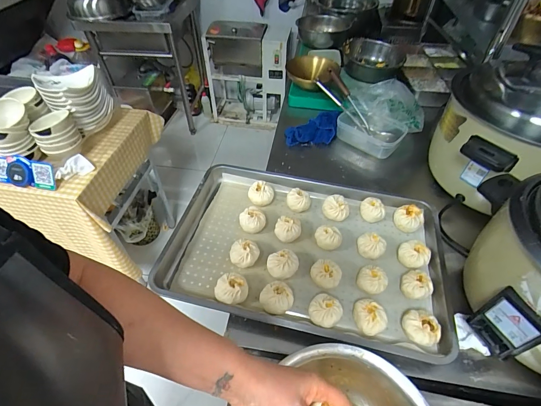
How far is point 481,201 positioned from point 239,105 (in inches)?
78.14

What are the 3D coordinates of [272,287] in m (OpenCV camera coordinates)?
(0.005, 0.165, 0.599)

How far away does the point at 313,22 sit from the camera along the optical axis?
4.891 ft

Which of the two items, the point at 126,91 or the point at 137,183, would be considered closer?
the point at 137,183

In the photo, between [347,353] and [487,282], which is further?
[487,282]

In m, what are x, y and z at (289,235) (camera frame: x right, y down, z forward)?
(0.044, 0.075, 0.696)

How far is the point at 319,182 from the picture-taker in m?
0.80

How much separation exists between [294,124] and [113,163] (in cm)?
65.8

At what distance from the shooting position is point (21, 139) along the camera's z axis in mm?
950

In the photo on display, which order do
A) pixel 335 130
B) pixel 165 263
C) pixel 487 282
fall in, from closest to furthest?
pixel 487 282
pixel 165 263
pixel 335 130

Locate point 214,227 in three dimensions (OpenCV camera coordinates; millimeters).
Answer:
(-139, 61, 755)

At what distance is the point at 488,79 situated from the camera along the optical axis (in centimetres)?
75.7

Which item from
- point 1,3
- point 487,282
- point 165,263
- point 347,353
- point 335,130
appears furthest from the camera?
point 1,3

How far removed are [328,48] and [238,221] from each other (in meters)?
0.99

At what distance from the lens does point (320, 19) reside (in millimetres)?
1454

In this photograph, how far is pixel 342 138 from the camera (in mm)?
979

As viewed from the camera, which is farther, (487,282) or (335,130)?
(335,130)

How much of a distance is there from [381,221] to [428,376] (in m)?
0.34

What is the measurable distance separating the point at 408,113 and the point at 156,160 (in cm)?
178.5

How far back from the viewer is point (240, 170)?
33.03 inches

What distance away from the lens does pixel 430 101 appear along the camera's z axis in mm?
1109

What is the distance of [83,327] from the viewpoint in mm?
234

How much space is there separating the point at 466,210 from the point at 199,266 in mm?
671
